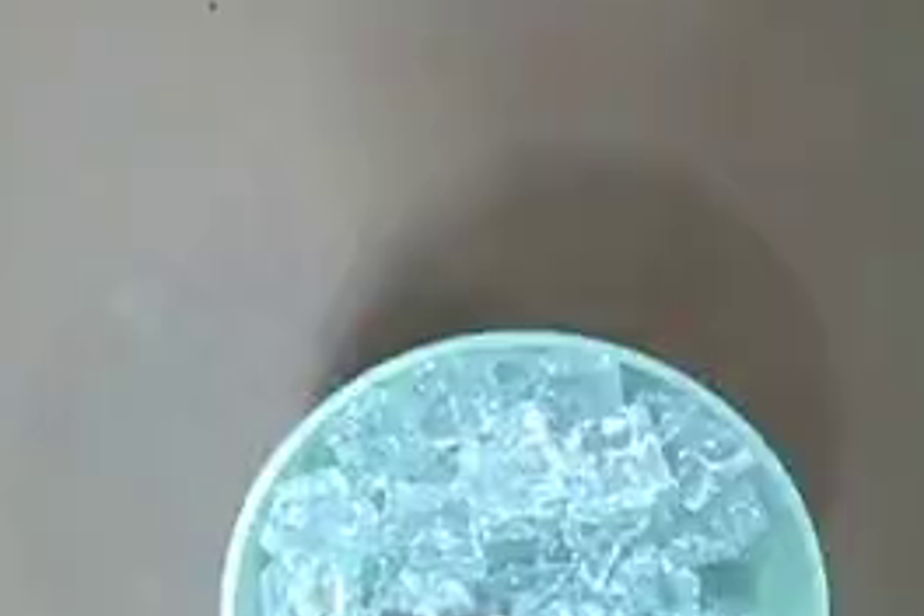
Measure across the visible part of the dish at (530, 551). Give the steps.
Actual size ≈ 13.0 cm
Edges: (245, 507), (828, 585)
Apparent size = sqrt((828 - 245)^2 + (585 - 507)^2) = 588 px
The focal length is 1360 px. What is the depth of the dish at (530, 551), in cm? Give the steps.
Distance = focal length * actual size / apparent size = 1360 * 13.0 / 588 = 30.1 cm
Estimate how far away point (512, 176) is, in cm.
33.7
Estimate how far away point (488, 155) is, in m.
0.336
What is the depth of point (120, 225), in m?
0.338
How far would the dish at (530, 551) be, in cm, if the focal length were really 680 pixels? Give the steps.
Distance = focal length * actual size / apparent size = 680 * 13.0 / 588 = 15.0 cm
